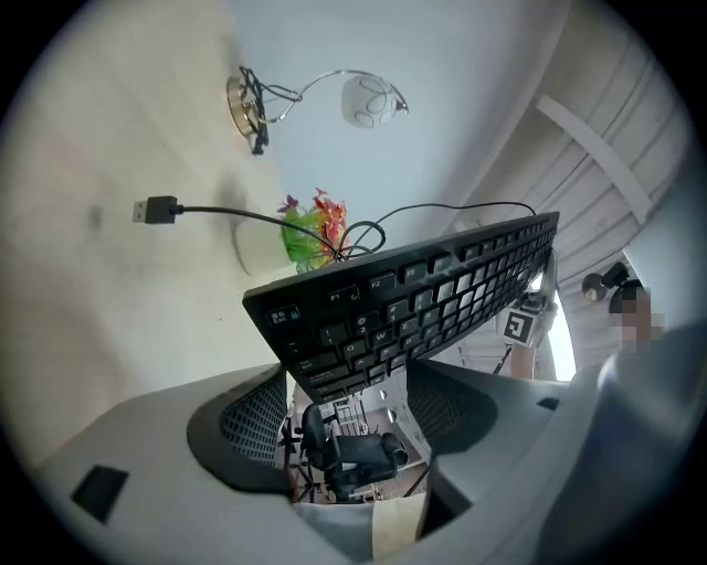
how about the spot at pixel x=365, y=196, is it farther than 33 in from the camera yes
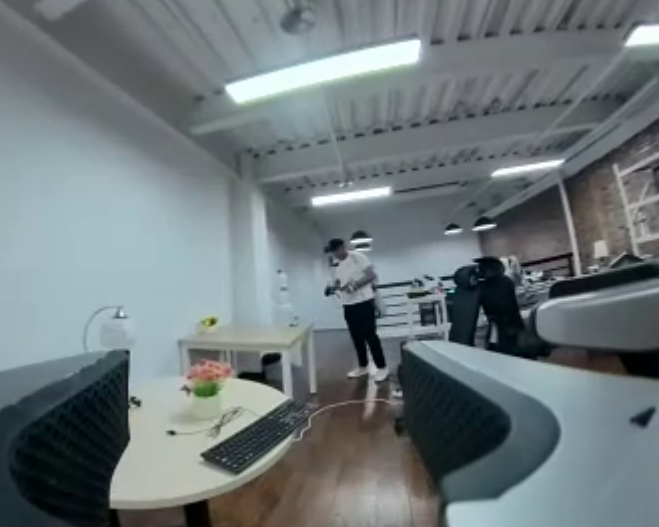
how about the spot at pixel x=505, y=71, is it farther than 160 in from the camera no
